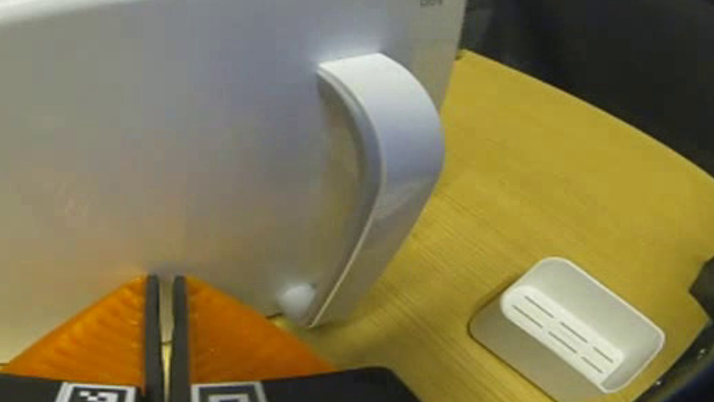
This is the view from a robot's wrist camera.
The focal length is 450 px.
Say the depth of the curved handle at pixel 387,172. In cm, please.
12.5 centimetres.

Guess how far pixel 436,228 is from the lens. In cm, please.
34.4 centimetres.

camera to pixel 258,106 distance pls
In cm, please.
11.5 centimetres.

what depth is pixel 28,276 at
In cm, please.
11.7 centimetres.

